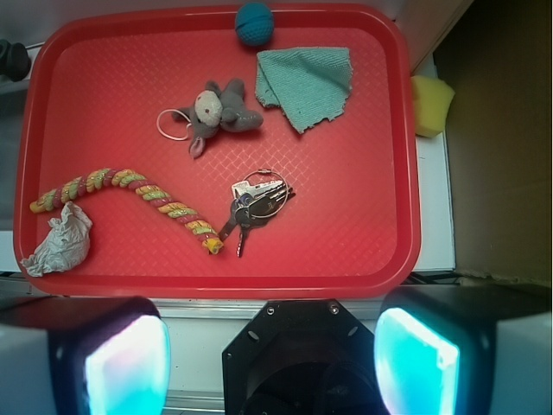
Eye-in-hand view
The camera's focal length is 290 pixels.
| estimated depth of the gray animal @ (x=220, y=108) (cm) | 26.0 |
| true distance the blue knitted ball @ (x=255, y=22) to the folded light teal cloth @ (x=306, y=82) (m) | 0.079 |
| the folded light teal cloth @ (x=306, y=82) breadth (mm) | 100 |
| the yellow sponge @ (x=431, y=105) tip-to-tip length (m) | 0.060 |
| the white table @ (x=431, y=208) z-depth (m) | 0.290 |
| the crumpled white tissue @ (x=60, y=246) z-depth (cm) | 27.4 |
